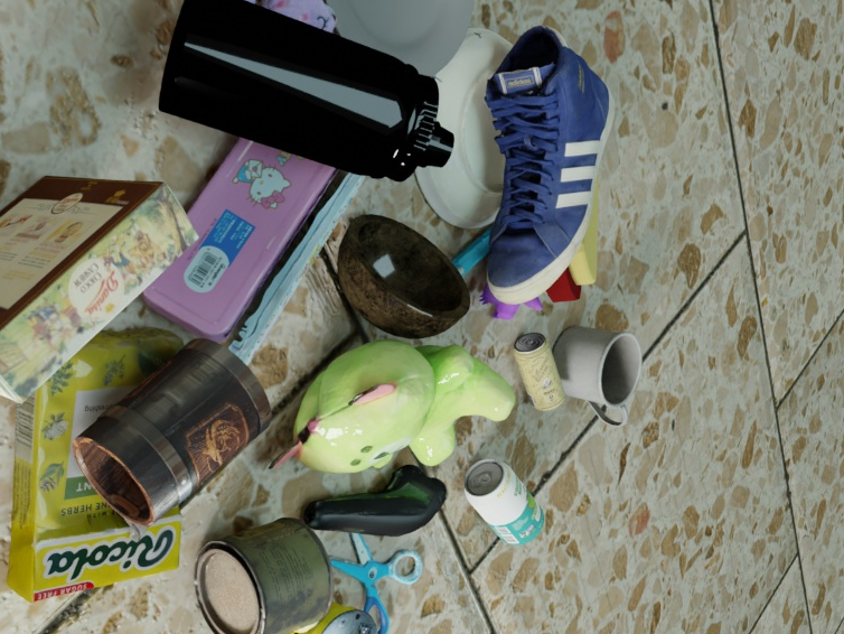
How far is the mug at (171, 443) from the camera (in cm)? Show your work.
Edge pixels: (97, 492), (249, 366)
Physical size ~ 13.4 cm
Size in pixels = sqrt((249 - 97)**2 + (492 - 366)**2) = 197 px
Focal length ~ 1030 px
Distance = focal length * physical size / size in pixels = 1030 * 13.4 / 197 = 70.1 cm
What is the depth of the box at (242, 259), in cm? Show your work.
Edge pixels: (300, 157), (189, 331)
Physical size ~ 15.9 cm
Size in pixels = sqrt((300 - 189)**2 + (331 - 157)**2) = 206 px
Distance = focal length * physical size / size in pixels = 1030 * 15.9 / 206 = 79.5 cm
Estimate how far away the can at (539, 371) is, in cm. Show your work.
Edge pixels: (527, 333), (549, 410)
Physical size ~ 8.6 cm
Size in pixels = sqrt((549 - 527)**2 + (410 - 333)**2) = 80 px
Distance = focal length * physical size / size in pixels = 1030 * 8.6 / 80 = 110.7 cm
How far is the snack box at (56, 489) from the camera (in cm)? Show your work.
Edge pixels: (99, 332), (97, 586)
Physical size ~ 17.7 cm
Size in pixels = sqrt((99 - 97)**2 + (586 - 332)**2) = 254 px
Distance = focal length * physical size / size in pixels = 1030 * 17.7 / 254 = 71.8 cm
